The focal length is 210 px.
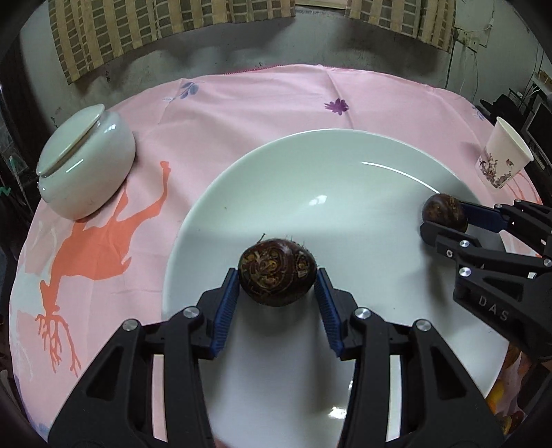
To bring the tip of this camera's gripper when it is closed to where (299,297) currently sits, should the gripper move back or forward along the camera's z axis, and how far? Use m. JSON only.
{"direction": "back", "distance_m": 0.020}

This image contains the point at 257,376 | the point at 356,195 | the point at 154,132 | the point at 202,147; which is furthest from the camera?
the point at 154,132

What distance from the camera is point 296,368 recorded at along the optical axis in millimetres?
100

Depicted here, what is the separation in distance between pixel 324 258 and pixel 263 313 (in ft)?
0.174

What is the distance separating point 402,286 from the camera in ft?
0.401

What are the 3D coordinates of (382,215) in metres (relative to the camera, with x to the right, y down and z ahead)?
(0.082, -0.002, 0.149)

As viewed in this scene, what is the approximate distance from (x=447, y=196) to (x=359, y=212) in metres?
0.078

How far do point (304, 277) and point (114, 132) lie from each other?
22.0 centimetres

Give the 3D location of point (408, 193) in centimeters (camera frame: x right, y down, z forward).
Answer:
(11.4, -2.2, 15.5)

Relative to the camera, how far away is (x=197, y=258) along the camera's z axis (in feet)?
0.390

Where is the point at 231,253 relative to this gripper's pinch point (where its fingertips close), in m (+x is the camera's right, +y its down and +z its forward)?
(-0.028, -0.012, 0.003)

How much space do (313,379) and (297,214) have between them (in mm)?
111

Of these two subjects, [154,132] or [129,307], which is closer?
[129,307]

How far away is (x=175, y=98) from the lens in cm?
26.1

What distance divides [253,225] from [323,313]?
7.5cm

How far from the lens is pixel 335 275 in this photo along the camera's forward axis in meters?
0.129

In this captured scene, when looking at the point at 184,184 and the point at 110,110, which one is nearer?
the point at 184,184

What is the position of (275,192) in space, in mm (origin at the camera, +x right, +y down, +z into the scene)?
(0, -19, 154)

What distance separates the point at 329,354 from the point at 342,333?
2.06 inches

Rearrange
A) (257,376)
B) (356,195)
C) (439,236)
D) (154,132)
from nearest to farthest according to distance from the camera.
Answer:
1. (257,376)
2. (439,236)
3. (356,195)
4. (154,132)

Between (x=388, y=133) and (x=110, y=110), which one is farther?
(x=110, y=110)

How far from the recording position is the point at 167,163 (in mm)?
188

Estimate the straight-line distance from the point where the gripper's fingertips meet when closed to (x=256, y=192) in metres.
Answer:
0.058

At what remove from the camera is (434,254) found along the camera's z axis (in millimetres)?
130

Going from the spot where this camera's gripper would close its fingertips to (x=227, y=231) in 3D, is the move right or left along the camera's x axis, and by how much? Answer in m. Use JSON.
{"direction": "left", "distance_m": 0.031}

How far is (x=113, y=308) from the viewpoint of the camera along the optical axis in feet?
0.385

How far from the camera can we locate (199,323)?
7.1 cm
